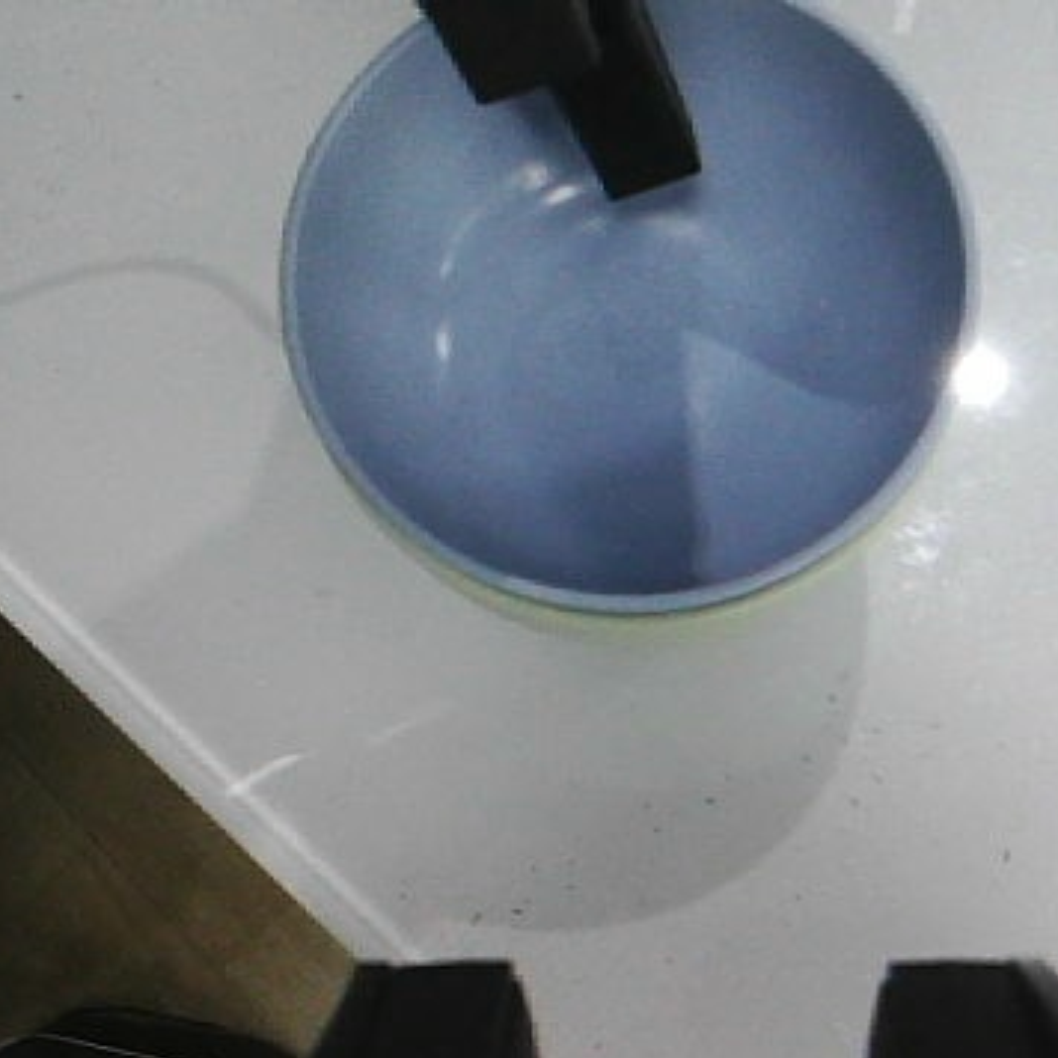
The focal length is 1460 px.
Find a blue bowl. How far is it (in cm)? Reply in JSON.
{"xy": [640, 402], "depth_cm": 33.9}
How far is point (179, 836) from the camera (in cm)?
107.3
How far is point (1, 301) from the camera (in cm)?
37.0
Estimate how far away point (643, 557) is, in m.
0.33
